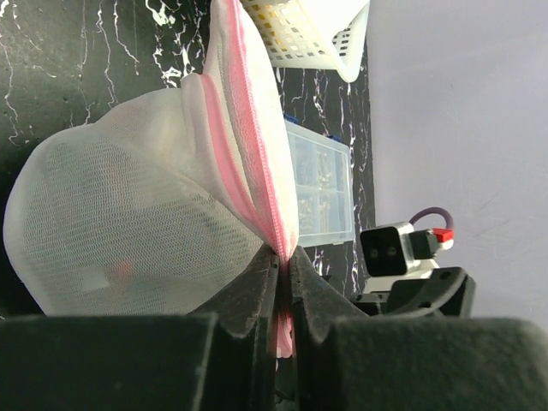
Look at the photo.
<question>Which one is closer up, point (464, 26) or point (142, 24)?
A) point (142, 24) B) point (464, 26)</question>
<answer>A</answer>
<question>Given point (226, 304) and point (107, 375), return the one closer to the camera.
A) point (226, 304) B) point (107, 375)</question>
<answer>B</answer>
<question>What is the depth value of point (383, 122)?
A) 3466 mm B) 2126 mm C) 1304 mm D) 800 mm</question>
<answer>D</answer>
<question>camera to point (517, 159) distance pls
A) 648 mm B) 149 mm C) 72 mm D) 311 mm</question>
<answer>A</answer>
